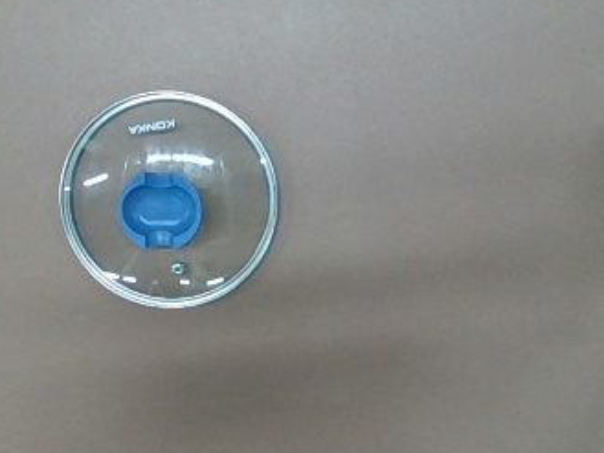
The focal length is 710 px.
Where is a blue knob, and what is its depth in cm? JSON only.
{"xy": [160, 209], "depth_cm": 51.5}
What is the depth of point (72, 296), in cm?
58.0
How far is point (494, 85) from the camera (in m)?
0.54
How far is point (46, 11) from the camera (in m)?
0.54
